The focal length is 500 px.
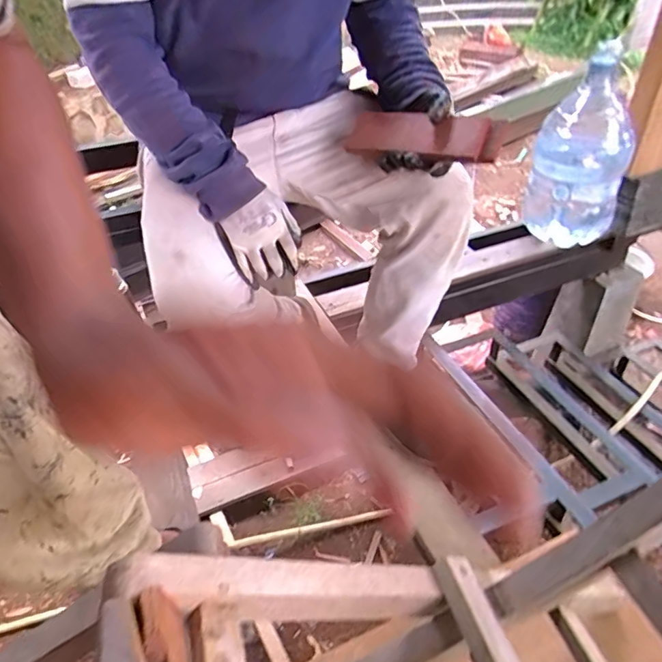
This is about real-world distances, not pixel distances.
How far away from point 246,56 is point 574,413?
53.31 inches

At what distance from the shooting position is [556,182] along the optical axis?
138.6cm

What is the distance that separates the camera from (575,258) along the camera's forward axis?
5.544 feet

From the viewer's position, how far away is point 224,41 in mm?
725

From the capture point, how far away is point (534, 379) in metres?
1.753

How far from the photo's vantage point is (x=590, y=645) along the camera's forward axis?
0.560 metres

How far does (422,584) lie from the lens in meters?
0.469

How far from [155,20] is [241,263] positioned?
34.4cm

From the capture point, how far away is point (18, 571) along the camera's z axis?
572 millimetres

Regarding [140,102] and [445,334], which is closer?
[140,102]

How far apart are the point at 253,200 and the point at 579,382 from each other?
1.441 metres

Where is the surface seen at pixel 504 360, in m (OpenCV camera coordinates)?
(0.644, 0.108, 1.873)

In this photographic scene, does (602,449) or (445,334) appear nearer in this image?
(602,449)

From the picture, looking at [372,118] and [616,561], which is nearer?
[616,561]

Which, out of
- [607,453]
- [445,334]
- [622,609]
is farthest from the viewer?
[445,334]

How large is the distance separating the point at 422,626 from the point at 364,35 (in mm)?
848

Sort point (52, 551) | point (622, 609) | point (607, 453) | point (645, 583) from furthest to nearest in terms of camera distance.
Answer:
point (607, 453), point (622, 609), point (52, 551), point (645, 583)

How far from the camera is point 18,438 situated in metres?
0.487

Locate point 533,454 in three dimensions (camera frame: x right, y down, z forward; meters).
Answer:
(0.461, 0.281, 1.147)

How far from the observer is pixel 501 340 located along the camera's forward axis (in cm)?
185.0

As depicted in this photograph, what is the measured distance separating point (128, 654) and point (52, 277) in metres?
0.224

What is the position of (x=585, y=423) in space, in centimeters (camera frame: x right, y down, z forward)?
(75.3, 27.4, 148.9)

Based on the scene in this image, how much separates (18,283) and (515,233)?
162.8 cm
